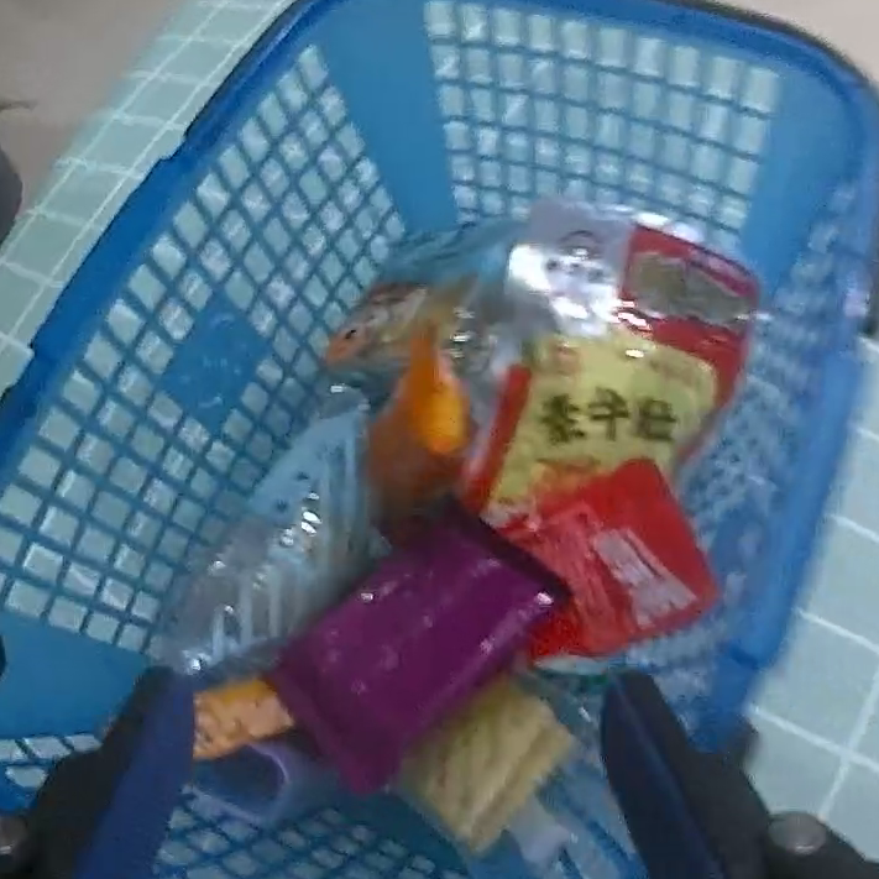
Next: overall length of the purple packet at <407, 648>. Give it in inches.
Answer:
2.8
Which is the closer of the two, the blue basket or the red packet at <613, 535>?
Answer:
red packet
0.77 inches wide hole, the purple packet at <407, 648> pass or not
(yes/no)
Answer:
no
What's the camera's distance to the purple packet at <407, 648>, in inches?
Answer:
7.4
